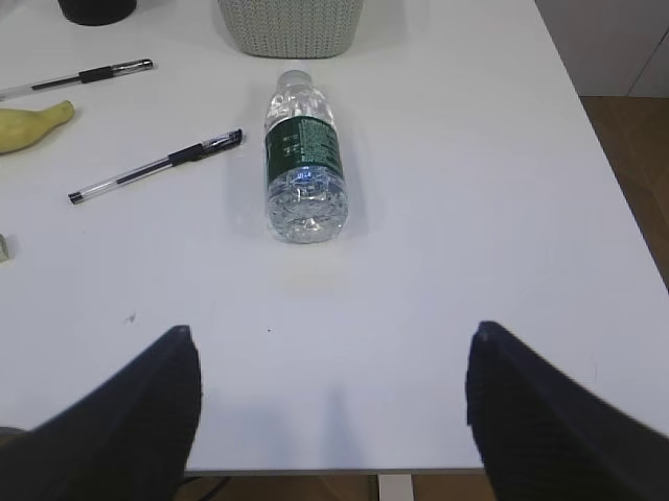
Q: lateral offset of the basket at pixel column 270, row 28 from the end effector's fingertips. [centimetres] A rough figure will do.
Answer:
Left 5 centimetres.
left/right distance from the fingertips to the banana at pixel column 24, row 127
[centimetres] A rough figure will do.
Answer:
Left 25 centimetres.
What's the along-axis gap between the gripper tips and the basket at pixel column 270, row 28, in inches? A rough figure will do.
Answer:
17 inches.
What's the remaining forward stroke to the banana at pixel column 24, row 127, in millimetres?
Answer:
332 millimetres.
